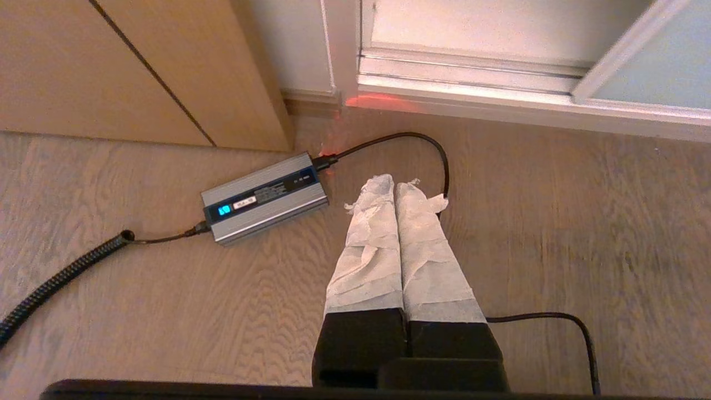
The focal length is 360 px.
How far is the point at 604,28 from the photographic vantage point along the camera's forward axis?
787mm

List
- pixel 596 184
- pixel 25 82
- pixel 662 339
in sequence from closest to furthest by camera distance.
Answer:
pixel 25 82 → pixel 662 339 → pixel 596 184

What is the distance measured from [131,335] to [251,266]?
0.846 feet

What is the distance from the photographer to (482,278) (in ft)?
2.339

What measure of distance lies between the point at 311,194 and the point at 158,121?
12.54 inches

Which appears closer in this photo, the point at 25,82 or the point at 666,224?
the point at 25,82

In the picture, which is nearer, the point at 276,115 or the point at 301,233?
the point at 276,115

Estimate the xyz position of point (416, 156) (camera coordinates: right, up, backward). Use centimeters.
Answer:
(13.5, 10.5, -79.4)

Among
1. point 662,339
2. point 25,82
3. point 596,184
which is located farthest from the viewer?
point 596,184

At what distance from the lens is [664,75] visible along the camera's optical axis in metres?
0.655

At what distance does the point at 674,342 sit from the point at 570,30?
0.660 m

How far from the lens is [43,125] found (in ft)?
2.436

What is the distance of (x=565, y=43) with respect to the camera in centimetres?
77.8

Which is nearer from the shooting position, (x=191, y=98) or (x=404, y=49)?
(x=191, y=98)

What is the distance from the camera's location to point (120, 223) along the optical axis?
0.750 m

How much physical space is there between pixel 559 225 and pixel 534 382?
12.17 inches

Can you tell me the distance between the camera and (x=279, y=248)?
2.416 ft

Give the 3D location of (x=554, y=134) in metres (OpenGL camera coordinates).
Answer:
(0.446, 0.157, -0.808)

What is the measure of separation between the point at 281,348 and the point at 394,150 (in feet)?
1.522

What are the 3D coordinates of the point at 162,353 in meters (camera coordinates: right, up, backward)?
(-0.362, -0.281, -0.683)

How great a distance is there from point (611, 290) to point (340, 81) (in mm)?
681

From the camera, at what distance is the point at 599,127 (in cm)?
79.5

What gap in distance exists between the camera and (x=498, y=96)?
2.466 ft
